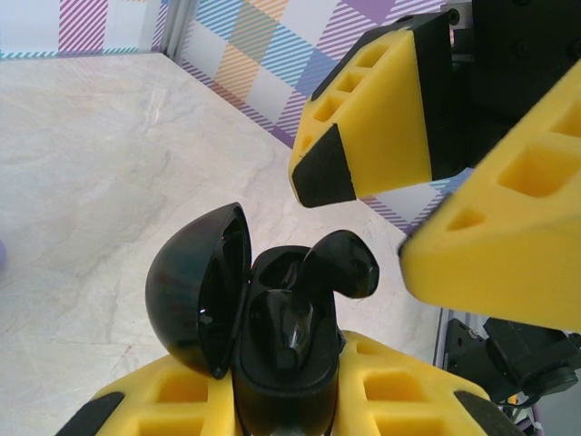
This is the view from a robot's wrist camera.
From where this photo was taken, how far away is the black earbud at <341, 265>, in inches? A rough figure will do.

3 in

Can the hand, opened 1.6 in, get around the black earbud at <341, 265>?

Yes

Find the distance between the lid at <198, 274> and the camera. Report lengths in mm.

65 mm

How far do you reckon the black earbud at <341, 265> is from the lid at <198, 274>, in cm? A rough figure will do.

3 cm

